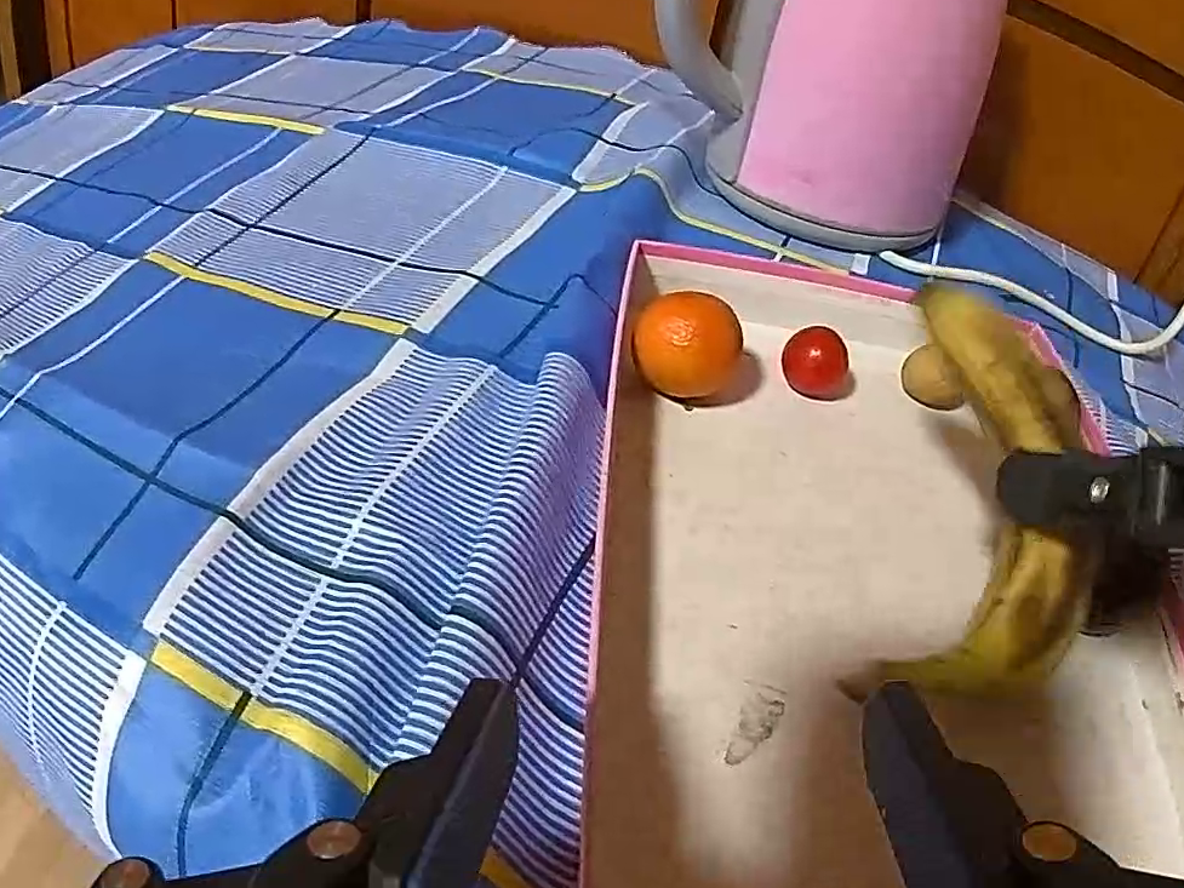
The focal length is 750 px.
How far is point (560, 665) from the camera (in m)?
0.184
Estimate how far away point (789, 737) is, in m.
0.186
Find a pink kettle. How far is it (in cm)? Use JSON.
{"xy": [845, 97], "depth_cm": 31.9}
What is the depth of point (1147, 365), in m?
0.379
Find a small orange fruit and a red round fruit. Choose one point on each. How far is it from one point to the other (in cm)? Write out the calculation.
Small orange fruit: pixel (682, 332), depth ≈ 24.4 cm
Red round fruit: pixel (817, 355), depth ≈ 26.9 cm
Gap across the image ≈ 4.9 cm
Depth gap = 26.9 - 24.4 = 2.5 cm
Straight-line distance = √(gap across the image² + depth gap²) = √(4.9² + 2.5²) = 5.5 cm
